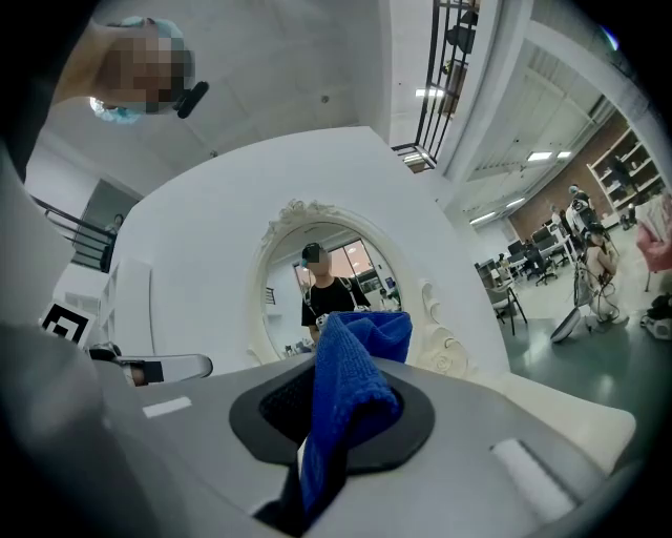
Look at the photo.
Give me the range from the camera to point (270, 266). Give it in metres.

Estimated at 0.576 m.

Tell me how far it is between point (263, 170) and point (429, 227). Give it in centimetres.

It's about 82.3 cm.

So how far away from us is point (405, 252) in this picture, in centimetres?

Roughly 46.5 cm.

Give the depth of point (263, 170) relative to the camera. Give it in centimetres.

Roughly 70.3 cm from the viewpoint.

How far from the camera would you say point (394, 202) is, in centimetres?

It's roughly 53.3 cm from the lens.

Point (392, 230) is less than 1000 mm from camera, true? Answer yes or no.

Yes

